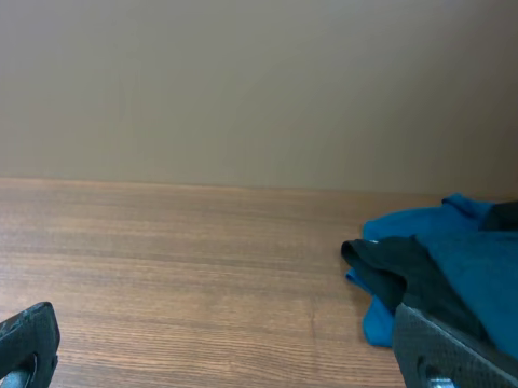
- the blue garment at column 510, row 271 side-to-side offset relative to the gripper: 29.3 cm to the right
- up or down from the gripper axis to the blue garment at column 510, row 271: down
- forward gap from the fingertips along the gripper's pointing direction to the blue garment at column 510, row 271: 23.0 cm
